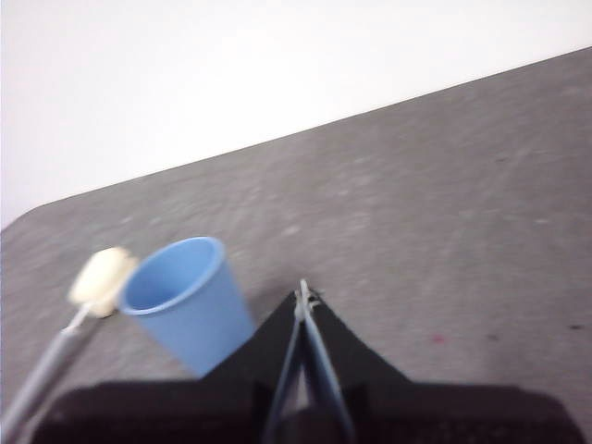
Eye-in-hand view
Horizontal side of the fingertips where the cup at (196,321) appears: left
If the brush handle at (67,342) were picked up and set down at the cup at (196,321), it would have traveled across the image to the right.
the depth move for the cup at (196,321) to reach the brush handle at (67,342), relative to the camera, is farther
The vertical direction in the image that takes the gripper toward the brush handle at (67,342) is down.
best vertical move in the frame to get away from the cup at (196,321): up
